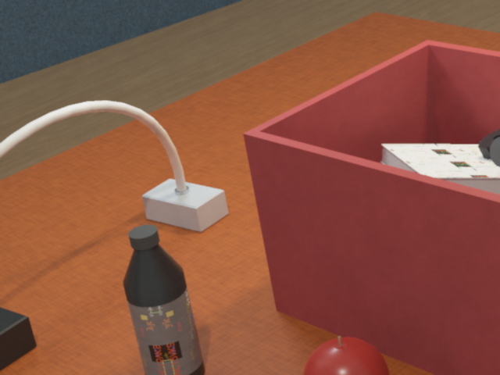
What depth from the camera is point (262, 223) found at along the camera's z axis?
1.426 meters

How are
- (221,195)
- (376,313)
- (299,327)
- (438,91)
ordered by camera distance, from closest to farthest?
(376,313) → (299,327) → (438,91) → (221,195)

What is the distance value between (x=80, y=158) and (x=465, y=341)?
899 mm

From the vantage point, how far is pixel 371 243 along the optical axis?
4.257ft

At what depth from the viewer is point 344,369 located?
1219 millimetres

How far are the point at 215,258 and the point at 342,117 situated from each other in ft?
0.885

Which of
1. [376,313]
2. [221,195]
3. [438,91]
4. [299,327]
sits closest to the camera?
[376,313]

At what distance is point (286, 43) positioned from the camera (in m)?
4.749

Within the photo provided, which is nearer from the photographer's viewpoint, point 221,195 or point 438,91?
point 438,91

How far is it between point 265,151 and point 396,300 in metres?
0.209

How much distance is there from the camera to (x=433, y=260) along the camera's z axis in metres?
1.237

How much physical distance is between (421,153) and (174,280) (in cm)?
30.5

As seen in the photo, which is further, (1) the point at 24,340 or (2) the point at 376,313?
(1) the point at 24,340

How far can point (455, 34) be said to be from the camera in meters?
2.210

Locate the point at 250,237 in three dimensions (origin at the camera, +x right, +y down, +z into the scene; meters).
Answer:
(0.001, 0.064, 1.652)

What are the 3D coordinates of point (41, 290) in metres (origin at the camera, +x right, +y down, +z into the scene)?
(-0.260, 0.128, 1.621)

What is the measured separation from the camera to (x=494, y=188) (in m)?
1.277

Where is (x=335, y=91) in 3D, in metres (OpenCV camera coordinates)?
(0.095, -0.108, 1.452)

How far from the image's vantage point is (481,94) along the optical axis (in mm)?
1506

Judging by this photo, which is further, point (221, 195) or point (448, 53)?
point (221, 195)

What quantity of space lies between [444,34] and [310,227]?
947 millimetres

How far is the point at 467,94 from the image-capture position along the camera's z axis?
152.2 centimetres

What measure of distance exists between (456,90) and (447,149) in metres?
0.123
